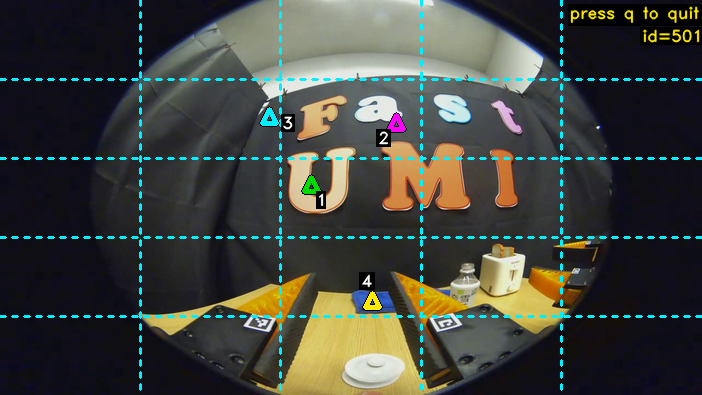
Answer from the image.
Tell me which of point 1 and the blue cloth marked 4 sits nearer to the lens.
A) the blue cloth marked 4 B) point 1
A

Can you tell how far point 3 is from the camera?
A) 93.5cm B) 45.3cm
A

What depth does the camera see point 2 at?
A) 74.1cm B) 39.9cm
A

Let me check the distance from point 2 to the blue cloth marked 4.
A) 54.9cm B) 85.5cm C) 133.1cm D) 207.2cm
B

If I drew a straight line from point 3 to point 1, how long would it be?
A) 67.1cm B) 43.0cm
A

